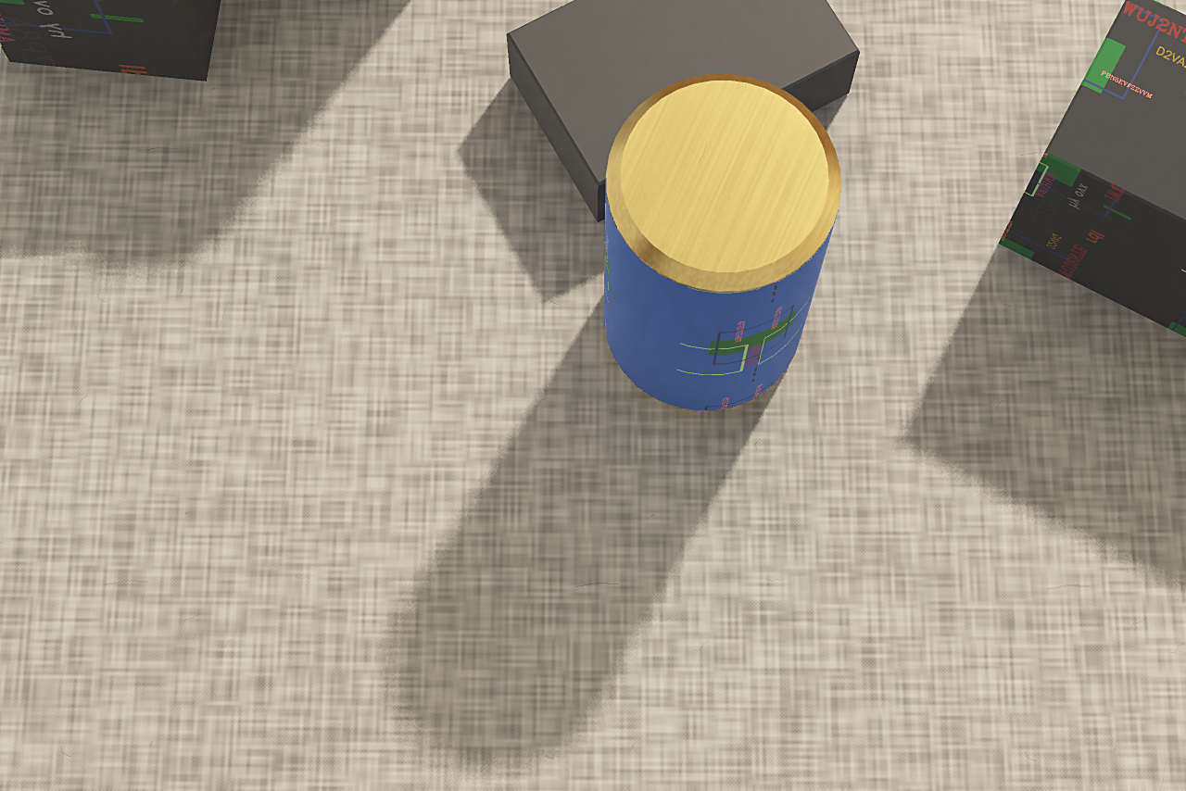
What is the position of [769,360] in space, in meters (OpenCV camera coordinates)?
(0.055, -0.011, 0.650)

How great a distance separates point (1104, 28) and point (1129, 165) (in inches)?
4.53

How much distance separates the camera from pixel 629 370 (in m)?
0.678

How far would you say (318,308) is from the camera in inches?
27.46

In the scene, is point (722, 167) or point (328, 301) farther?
point (328, 301)

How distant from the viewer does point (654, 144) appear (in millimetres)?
583

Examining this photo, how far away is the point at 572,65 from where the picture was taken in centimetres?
68.8

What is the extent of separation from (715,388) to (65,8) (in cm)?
24.5

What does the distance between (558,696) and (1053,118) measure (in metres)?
0.262

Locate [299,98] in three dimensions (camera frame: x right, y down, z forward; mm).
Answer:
(-101, -103, 720)

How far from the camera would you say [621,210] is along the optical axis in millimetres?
578

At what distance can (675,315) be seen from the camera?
23.63 inches

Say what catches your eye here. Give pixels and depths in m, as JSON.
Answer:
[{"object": "box", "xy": [657, 48], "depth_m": 0.690}]

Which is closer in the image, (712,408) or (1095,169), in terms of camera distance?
(1095,169)

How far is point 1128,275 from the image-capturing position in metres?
0.675

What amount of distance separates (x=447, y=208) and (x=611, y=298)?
92mm

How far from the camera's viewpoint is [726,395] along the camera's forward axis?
668mm
